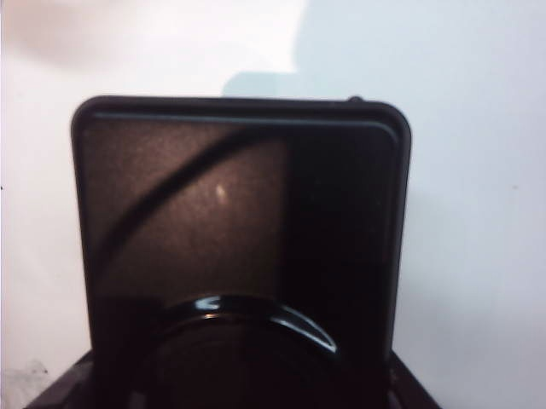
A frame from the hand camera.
[request] How far does pixel [276, 232] sit from pixel [147, 86], in cm?
[reply] 10.7 centimetres
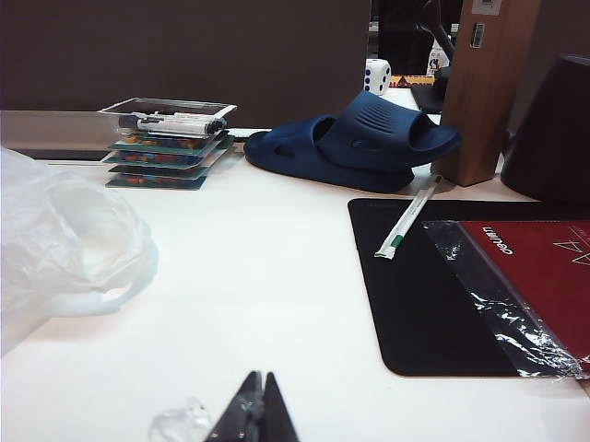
[request] How far does pixel [536, 230] sit from pixel [317, 207], in cm?
[reply] 25.0 centimetres
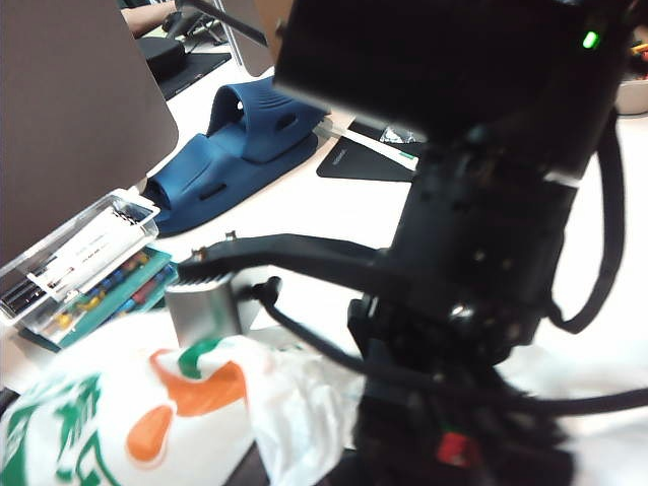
[request] How far does pixel [445, 43] sit from pixel [303, 308], in cm?
[reply] 33.8 centimetres
